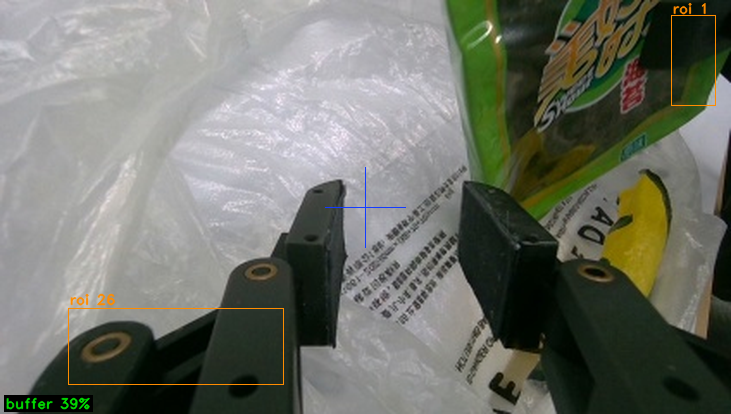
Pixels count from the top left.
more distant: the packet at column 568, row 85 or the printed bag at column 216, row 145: printed bag
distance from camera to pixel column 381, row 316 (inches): 5
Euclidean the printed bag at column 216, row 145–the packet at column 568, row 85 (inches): 5
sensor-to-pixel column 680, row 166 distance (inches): 11
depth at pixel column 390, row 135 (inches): 7
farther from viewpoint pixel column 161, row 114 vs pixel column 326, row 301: pixel column 161, row 114
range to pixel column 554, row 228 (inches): 8
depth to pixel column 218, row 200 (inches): 5
